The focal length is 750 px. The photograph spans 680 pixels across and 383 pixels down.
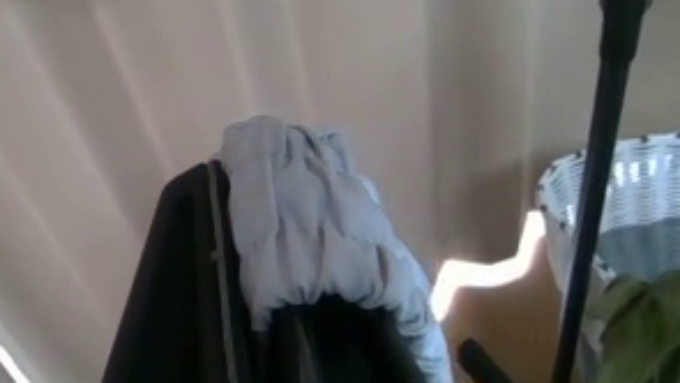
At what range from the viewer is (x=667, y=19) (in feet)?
3.887

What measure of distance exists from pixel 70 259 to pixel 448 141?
519mm

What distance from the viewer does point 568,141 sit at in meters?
1.224

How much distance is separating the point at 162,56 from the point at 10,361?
1.290ft

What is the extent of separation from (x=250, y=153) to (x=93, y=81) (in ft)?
2.064

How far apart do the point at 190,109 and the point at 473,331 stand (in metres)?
0.685

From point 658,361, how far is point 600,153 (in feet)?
0.612

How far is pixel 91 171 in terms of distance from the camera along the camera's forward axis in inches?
28.08

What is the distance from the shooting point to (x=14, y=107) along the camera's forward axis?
645 mm

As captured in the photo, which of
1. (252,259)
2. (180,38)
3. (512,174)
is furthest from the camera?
(512,174)

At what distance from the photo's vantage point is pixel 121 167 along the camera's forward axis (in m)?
0.748

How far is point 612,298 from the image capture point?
771 millimetres

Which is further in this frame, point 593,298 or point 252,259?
point 593,298

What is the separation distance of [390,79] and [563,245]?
0.873 feet

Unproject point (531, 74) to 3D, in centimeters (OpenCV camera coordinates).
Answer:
(23.7, -15.1, 105.8)

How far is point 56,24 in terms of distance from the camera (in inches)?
24.53

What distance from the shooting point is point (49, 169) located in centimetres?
70.7

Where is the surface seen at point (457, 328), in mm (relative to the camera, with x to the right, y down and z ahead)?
(180, 223, 1278)

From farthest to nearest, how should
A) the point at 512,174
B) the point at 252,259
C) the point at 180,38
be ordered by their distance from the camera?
the point at 512,174
the point at 180,38
the point at 252,259

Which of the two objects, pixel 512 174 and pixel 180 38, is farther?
pixel 512 174

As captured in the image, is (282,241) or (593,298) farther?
(593,298)

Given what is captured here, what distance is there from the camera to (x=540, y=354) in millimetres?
1231

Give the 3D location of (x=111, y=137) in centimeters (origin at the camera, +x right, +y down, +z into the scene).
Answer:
(-22.8, -5.5, 72.3)
